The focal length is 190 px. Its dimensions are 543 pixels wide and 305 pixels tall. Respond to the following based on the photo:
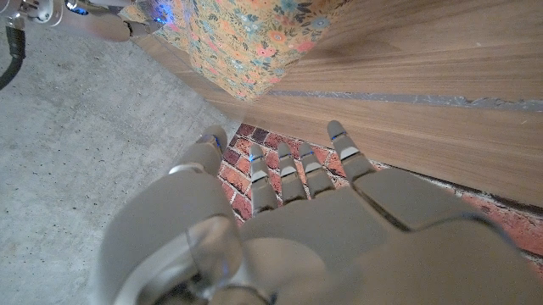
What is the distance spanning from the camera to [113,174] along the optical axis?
0.733 meters

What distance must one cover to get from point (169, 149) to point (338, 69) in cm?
79.2

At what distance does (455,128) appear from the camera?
0.265 meters

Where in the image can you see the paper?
(246, 34)

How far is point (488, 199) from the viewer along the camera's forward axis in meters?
0.367

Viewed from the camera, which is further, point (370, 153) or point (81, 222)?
point (81, 222)

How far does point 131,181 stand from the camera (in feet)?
2.563

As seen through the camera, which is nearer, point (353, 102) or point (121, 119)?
point (353, 102)

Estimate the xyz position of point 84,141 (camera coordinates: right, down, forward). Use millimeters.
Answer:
(-633, -51, 655)

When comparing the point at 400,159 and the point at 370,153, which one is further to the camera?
the point at 370,153

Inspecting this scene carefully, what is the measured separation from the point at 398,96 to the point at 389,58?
2.60 inches

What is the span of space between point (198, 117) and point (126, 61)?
315mm

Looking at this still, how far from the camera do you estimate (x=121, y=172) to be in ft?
2.463

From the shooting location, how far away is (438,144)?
0.315 m

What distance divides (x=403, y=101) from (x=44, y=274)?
1164 millimetres

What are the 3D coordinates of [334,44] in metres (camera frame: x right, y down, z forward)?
(0.087, -0.133, 0.243)

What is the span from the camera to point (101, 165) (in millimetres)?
702

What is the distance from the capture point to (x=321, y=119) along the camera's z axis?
1.485 ft
